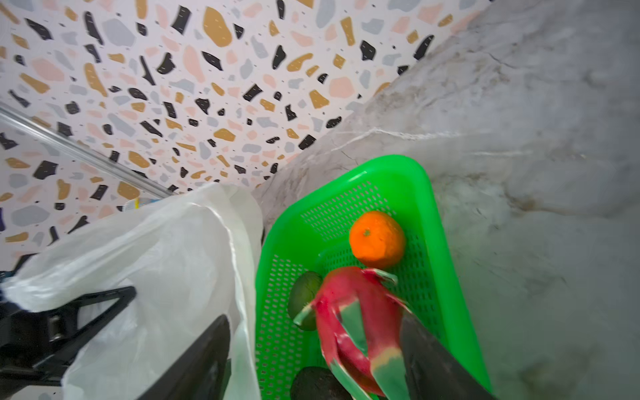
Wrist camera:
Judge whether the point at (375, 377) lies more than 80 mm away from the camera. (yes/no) Yes
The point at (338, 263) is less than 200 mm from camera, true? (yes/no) No
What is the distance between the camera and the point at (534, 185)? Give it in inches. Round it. 9 in
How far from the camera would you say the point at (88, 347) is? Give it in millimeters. 247 mm
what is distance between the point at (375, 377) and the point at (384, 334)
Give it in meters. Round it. 0.03 m
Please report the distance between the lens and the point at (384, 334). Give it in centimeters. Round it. 19 cm
